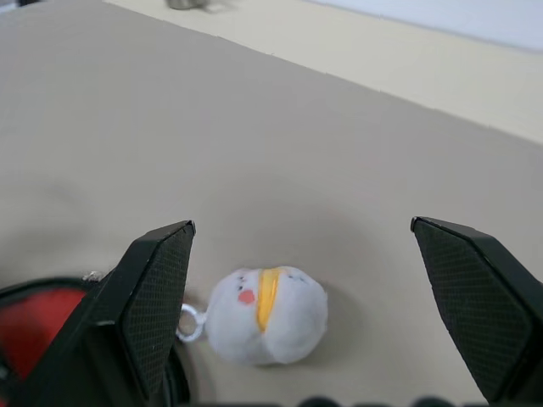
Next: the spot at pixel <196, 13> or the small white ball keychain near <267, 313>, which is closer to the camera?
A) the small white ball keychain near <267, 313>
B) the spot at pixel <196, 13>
A)
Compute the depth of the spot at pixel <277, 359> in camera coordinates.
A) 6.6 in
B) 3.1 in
A)
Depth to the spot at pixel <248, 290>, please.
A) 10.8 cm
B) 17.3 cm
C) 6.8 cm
B)
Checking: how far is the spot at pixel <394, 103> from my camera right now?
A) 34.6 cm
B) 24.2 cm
A)
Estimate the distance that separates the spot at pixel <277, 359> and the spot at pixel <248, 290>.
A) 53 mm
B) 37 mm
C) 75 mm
B)
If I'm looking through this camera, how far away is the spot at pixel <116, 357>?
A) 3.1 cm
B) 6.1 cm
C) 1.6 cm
B)
